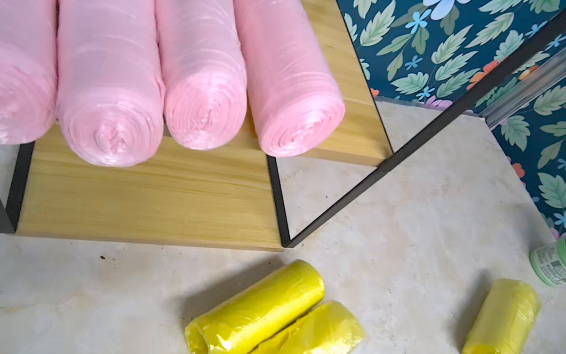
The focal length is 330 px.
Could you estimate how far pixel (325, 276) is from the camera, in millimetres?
About 406 mm.
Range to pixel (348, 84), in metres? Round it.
About 0.30 m.
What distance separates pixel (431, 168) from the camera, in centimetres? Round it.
About 64 cm.
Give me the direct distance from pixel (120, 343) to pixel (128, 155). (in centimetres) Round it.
About 20 cm.
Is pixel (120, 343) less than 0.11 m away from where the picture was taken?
No.
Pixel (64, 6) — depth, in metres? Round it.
About 0.15 m.
